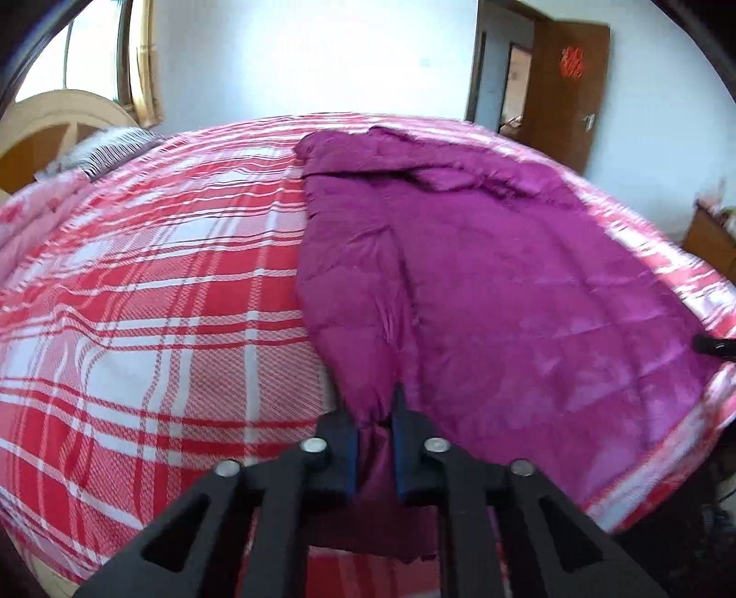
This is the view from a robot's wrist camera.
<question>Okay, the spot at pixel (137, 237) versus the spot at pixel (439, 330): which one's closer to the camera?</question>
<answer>The spot at pixel (439, 330).</answer>
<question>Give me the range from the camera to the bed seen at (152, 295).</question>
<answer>15.3 cm.</answer>
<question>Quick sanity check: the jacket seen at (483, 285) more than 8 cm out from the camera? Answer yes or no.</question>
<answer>Yes.</answer>
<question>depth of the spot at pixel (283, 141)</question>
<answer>52.1 cm.</answer>
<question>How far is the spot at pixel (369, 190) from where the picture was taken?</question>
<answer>26.6 cm.</answer>
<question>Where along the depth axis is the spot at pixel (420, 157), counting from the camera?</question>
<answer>30.6 cm.</answer>
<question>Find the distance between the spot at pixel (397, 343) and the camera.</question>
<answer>12.8 cm.</answer>
